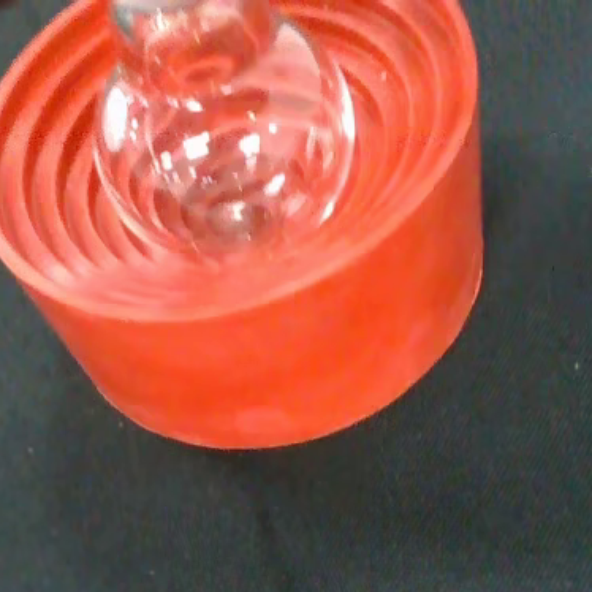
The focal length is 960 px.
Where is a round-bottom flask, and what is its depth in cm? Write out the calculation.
Location: (225, 130)
Opposite edges: (97, 128), (353, 128)
Apparent span = 353 − 97 = 256 px
True span ≈ 4.7 cm
Distance from the camera = focal length × true span / apparent span = 960 × 4.7 / 256 = 17.6 cm
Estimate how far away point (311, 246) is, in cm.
17.0
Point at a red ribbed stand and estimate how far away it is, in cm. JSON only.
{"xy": [265, 349], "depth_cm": 16.3}
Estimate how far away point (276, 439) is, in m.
0.189
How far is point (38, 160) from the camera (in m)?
0.193
